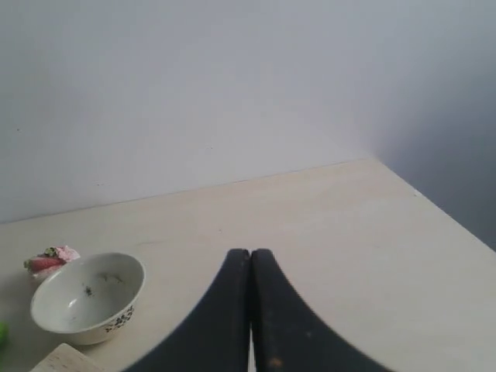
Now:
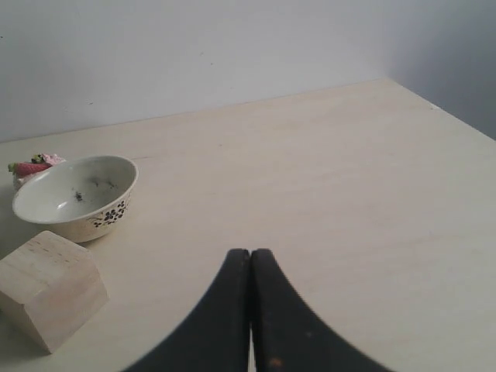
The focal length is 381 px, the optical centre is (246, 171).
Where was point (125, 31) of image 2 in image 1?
[134, 124]
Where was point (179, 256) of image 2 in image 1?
hidden
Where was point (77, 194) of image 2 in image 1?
[87, 288]
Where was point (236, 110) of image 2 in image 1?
[234, 190]
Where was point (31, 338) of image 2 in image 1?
out of view
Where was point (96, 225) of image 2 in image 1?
[107, 330]
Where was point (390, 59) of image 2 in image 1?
[376, 142]
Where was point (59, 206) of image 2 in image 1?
[70, 303]
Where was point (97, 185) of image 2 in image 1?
[105, 280]
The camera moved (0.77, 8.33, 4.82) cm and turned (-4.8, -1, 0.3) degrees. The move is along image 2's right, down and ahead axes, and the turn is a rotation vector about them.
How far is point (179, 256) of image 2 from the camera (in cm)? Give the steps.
Same point in image 1: hidden, so can't triangulate
Estimated depth ≈ 38.5 cm
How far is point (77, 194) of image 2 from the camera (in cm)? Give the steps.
Same point in image 1: (87, 288)
Lens distortion: small
Corrected for the turn = (87, 288) rotated by (4.8, 1, -0.3) degrees = (99, 254)
Disparity in y = 254 − 194 = 60 px
Pixels from centre = 254 − 171 = 83 px
Depth = (focal length × move down − pixels from centre × move ahead) / disparity = (381 × 8.33 − 83 × 4.82) / 60 = (3173.73 − 400.06) / 60 = 2773.67 / 60 = 46.2 cm
